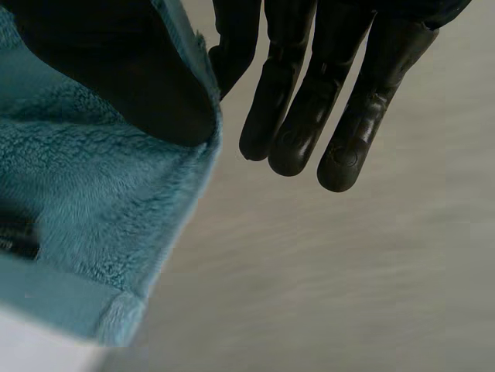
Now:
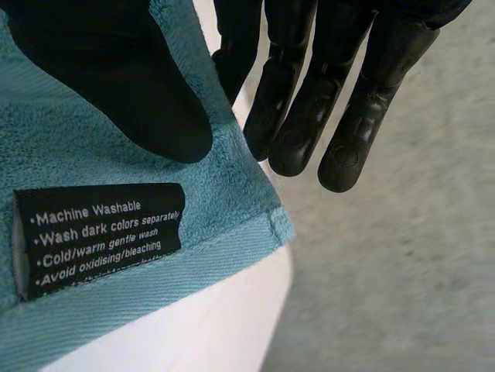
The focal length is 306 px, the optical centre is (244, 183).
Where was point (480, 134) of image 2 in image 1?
[245, 171]
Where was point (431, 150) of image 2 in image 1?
[213, 186]
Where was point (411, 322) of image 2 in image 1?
[224, 326]
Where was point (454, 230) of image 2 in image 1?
[241, 247]
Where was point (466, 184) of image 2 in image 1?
[242, 210]
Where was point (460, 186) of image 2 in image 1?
[239, 212]
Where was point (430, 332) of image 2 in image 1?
[239, 331]
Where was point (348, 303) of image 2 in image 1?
[172, 321]
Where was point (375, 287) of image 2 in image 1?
[191, 303]
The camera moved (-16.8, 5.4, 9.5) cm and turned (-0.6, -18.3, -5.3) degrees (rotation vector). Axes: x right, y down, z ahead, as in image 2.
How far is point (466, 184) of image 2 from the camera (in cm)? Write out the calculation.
In image 1: (242, 210)
Lens distortion: small
With the camera's turn undone = (242, 210) rotated by (0.6, 18.3, 5.3) degrees = (340, 212)
Parallax in x = 340 − 466 = -126 px
Pixels from centre = 340 − 244 = 96 px
Depth = (focal length × move right − pixels from centre × move ahead) / parallax = (306 × (-16.8) − 96 × 9.5) / (-126) = (-5140.8 − 912) / (-126) = -6052.8 / (-126) = 48.0 cm
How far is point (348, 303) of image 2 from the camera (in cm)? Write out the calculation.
In image 1: (172, 321)
Lens distortion: small
With the camera's turn undone = (172, 321) rotated by (0.6, 18.3, 5.3) degrees = (259, 311)
Parallax in x = 259 − 348 = -89 px
Pixels from centre = 259 − 244 = 15 px
Depth = (focal length × move right − pixels from centre × move ahead) / parallax = (306 × (-16.8) − 15 × 9.5) / (-89) = (-5140.8 − 142.5) / (-89) = -5283.3 / (-89) = 59.4 cm
